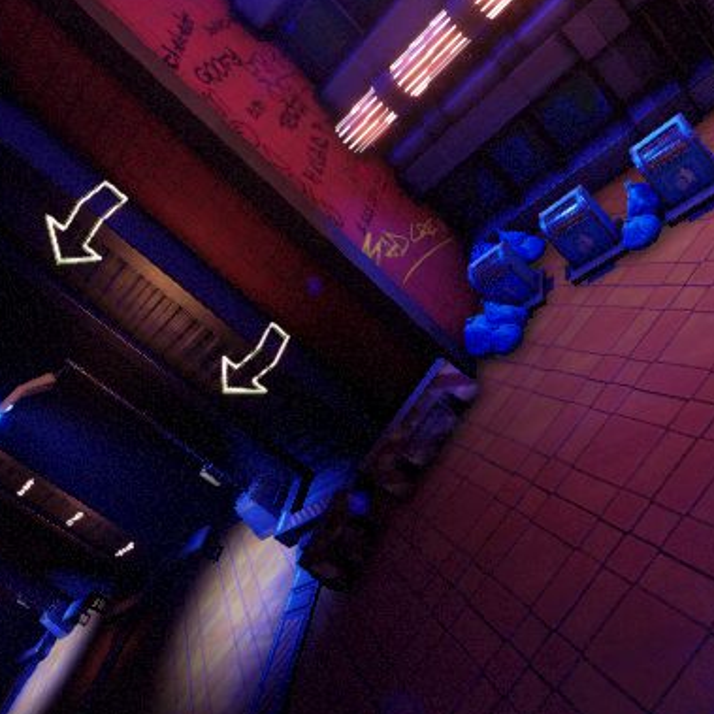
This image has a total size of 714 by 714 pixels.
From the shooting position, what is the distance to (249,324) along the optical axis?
1127 cm

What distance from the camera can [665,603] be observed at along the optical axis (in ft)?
19.0

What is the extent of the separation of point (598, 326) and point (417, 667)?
18.7 feet

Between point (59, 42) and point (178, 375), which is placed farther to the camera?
point (178, 375)

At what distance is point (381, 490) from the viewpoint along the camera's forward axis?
11.2 meters

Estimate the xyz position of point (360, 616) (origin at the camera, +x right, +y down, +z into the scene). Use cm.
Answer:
(4, 400, 910)

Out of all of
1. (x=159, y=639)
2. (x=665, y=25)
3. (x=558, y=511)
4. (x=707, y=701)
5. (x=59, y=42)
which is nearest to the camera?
(x=707, y=701)

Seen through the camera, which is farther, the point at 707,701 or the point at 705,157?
the point at 705,157

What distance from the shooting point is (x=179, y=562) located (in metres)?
16.3

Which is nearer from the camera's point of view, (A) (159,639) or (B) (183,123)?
(B) (183,123)

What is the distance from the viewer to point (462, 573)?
26.6ft

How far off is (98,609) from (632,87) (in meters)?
20.2

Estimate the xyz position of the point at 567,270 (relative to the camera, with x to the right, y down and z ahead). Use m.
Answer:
(3.91, -1.59, 11.49)

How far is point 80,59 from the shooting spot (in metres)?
9.37

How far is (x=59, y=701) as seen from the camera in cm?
1688

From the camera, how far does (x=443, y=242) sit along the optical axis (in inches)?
540

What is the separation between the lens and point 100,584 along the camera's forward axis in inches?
839

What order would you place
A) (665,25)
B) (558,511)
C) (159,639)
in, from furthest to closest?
(159,639), (665,25), (558,511)

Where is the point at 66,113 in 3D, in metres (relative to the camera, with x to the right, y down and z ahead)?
(-4.85, -4.02, 10.00)

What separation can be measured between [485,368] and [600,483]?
4.21 metres

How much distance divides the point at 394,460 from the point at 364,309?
2.82 metres

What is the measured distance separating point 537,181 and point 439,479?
720cm

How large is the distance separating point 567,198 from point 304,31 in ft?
21.5
